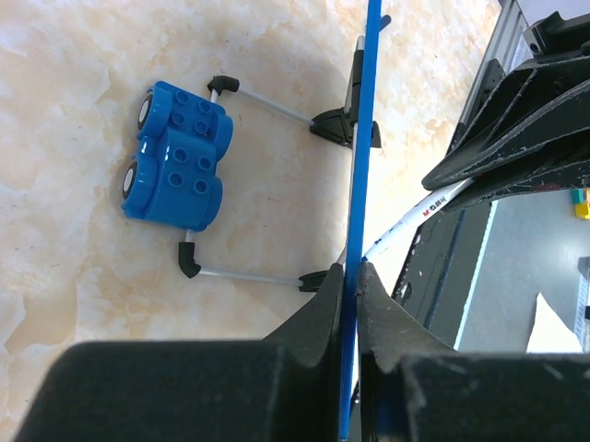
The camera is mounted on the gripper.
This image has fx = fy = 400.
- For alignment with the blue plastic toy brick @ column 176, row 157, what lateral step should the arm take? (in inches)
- Something like 4.3 inches left.
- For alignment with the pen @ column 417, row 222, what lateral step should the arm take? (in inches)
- Something like 1.4 inches right.
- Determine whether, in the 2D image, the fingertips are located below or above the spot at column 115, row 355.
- In the 2D image, the fingertips are above the spot at column 115, row 355.
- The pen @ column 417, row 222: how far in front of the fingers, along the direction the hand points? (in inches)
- Something like 2.2 inches.
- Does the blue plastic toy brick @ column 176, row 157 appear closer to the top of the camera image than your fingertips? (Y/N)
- Y.
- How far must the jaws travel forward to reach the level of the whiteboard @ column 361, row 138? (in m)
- Something like 0.047 metres.
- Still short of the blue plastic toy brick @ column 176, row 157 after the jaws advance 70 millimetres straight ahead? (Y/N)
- Y.
